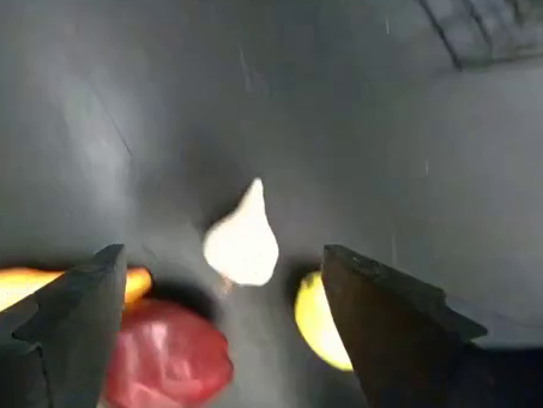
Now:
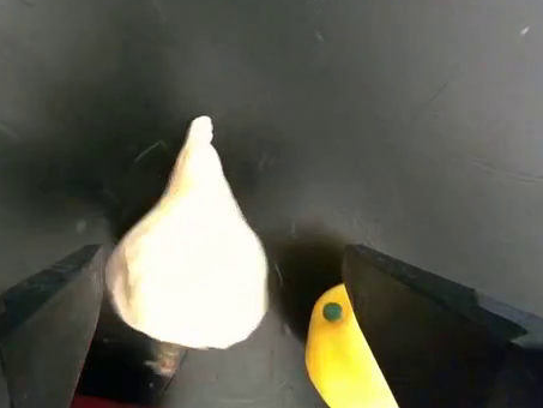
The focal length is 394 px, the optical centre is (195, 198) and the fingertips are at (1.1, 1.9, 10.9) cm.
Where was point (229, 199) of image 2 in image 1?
[265, 219]
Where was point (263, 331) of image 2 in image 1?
[271, 287]
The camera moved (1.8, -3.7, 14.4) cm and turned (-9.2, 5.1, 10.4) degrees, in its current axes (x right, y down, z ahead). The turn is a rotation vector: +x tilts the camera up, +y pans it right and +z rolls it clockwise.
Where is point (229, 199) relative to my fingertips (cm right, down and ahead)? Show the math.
In image 1: (265, 219)
Lens distortion: small
Corrected for the turn = (265, 219) rotated by (9.2, -5.1, -10.4) degrees = (227, 146)
Disparity in y = 146 − 199 = -53 px
Pixels from centre = 146 − 198 = -52 px
Depth = (focal length × move down − pixels from centre × move ahead) ÷ disparity = (394 × (-3.7) − (-52) × 14.4) ÷ (-53) = (-1457.8 − (-748.8)) ÷ (-53) = -709 ÷ (-53) = 13.4 cm
Right of the camera = (x − centre x) × depth ÷ focal length = (229 − 195) × 13.4 ÷ 394 = 1.2 cm
Down from the camera = (y − centre y) × depth ÷ focal length = (199 − 198) × 13.4 ÷ 394 = 0.0 cm
From the fingertips = (right, down, depth) − fingertips = (1.2, 0.0, 13.4) − (1.1, 1.9, 10.9) = (0.1, -1.9, 2.5) cm
If I closed now, would that point be between the fingertips? no
